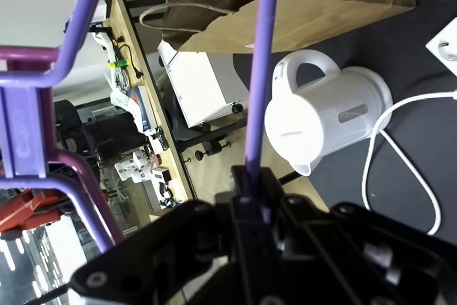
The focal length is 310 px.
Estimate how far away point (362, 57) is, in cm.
54.8
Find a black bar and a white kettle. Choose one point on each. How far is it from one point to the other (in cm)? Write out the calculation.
Black bar: pixel (182, 144), depth ≈ 178.5 cm
White kettle: pixel (323, 114), depth ≈ 46.5 cm
Gap in the image plane ≈ 26.7 cm
Depth gap = 178.5 − 46.5 = 132.0 cm
Straight-line distance = √(gap in the image plane² + depth gap²) = √(26.7² + 132.0²) = 134.7 cm
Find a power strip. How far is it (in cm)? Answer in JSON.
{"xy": [446, 46], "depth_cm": 42.3}
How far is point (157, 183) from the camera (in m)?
1.868
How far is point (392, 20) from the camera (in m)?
0.490
